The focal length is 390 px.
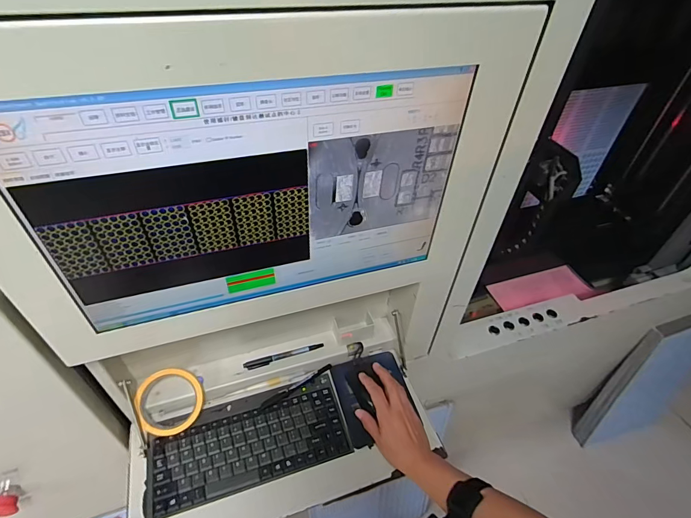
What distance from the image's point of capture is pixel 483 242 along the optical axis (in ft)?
1.79

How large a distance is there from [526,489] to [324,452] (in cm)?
142.1

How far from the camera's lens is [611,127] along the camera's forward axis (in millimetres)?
987

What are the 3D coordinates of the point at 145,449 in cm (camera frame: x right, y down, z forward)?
(-29.7, 28.2, 57.7)

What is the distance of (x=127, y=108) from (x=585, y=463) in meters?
1.82

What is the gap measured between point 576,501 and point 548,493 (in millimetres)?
97

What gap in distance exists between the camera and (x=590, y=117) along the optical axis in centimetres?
94.6

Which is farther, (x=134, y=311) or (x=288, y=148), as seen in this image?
(x=134, y=311)

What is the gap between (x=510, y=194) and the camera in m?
0.50

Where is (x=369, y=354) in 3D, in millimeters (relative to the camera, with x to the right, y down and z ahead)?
(44, 175, 713)

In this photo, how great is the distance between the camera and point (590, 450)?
1.45 m

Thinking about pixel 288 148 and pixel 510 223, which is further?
pixel 510 223

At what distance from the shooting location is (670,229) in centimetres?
99.1

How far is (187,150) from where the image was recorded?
326 mm

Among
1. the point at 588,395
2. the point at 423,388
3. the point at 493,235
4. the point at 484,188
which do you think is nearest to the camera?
the point at 484,188

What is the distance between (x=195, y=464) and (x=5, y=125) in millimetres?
494

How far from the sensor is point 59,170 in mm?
303

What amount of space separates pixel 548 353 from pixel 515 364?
0.14 m

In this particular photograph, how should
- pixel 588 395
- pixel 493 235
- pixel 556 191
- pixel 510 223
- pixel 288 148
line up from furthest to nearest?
pixel 588 395 > pixel 510 223 > pixel 556 191 > pixel 493 235 > pixel 288 148

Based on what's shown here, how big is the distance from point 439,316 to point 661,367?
1.30 meters

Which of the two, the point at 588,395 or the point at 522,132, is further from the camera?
the point at 588,395

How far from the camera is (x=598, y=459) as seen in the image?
143.6 centimetres

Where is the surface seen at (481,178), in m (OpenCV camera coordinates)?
(0.165, -0.097, 0.469)
